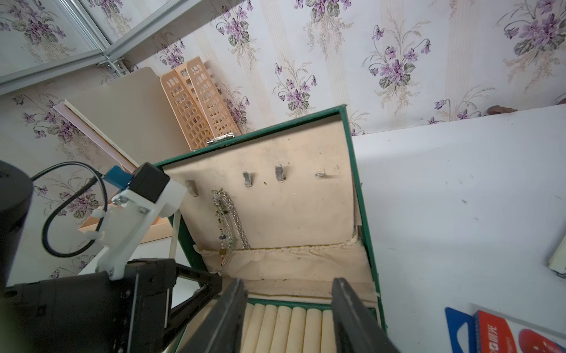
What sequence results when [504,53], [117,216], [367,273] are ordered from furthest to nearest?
[504,53] → [367,273] → [117,216]

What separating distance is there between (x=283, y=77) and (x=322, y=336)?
0.51 m

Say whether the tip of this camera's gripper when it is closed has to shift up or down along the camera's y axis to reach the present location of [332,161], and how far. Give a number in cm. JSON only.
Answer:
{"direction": "up", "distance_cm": 6.2}

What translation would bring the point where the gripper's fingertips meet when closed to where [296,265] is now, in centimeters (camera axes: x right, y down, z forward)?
(1.3, 4.5, 13.1)

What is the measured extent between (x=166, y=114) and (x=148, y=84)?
0.08m

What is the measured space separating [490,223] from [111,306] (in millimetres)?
400

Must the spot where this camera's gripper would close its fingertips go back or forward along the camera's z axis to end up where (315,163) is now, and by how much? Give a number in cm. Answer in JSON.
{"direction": "forward", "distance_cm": 9.0}

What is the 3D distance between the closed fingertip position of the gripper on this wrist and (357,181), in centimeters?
10.5

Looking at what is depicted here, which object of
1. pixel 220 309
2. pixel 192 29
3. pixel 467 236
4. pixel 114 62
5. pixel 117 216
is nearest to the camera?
pixel 220 309

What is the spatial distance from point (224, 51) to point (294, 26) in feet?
0.66

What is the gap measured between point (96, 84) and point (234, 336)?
2.671 ft

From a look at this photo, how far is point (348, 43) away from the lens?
1.412 ft

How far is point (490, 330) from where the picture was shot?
0.17 meters

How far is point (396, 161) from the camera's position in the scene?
391mm

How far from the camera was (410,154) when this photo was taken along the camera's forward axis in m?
0.39

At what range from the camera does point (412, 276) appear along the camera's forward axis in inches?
9.44

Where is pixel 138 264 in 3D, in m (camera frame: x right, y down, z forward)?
(-0.109, 0.062, 0.148)

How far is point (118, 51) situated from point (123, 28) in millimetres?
63

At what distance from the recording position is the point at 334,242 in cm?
20.6

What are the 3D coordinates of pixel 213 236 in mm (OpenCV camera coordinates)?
(-93, 75, 257)

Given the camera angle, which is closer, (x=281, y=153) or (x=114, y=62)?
(x=281, y=153)

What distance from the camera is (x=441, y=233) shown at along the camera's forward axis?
264 mm

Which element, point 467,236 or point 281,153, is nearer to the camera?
point 281,153

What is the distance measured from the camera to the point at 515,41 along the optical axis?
34.7 cm

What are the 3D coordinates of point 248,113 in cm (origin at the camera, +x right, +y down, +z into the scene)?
(-11.5, -18.0, 62.1)

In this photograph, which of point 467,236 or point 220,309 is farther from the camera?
point 467,236

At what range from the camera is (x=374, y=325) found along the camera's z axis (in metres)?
0.07
